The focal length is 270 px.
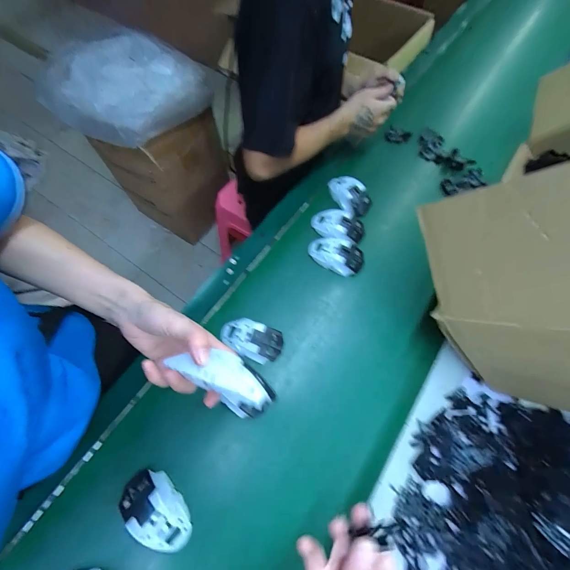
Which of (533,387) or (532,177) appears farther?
(533,387)

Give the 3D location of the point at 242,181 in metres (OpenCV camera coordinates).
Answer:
(-0.132, -0.323, 0.851)

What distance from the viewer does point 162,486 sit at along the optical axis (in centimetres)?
41.0

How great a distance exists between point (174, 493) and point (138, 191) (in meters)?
1.170

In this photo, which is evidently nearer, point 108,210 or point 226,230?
point 226,230

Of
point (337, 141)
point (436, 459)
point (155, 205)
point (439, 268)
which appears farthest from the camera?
point (155, 205)

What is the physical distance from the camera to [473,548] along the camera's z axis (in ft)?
1.296

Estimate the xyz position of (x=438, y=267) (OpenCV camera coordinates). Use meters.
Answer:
(0.220, -0.025, 0.393)

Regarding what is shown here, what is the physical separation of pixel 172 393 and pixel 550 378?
576 mm

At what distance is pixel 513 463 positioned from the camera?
1.420 feet

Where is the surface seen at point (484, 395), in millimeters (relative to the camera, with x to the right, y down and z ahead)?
(355, 197, 487)

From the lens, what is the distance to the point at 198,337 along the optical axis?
0.254 metres

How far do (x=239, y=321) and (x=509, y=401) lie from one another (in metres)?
0.505

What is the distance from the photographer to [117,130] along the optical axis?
2.791 ft

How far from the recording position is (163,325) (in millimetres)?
263

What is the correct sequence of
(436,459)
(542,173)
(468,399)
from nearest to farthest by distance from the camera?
1. (542,173)
2. (436,459)
3. (468,399)

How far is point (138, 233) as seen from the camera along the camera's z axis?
1625 mm

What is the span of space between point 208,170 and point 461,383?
1084 mm

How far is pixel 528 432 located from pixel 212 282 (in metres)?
0.633

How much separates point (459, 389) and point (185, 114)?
1.086 m

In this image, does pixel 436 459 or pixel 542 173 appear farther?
pixel 436 459

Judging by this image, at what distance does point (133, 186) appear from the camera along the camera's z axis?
3.870ft

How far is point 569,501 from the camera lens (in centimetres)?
40.0
